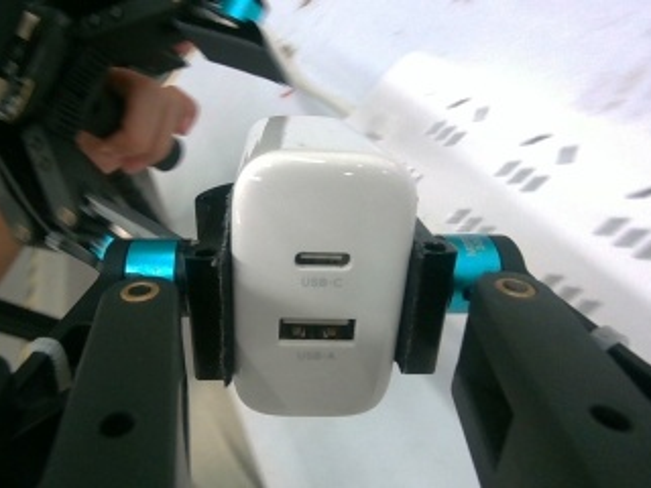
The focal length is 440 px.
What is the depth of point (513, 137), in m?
0.172
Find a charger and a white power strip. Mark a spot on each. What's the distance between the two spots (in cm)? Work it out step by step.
Charger: at (324, 196), depth ≈ 7.7 cm
White power strip: at (546, 177), depth ≈ 15.6 cm
Offset in the image plane ≈ 9.1 cm
Depth offset = 15.6 - 7.7 = 7.9 cm
Total distance = √(offset in the image plane² + depth offset²) = √(9.1² + 7.9²) = 12.1 cm
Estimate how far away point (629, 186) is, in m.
0.138
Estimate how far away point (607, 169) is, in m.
0.144
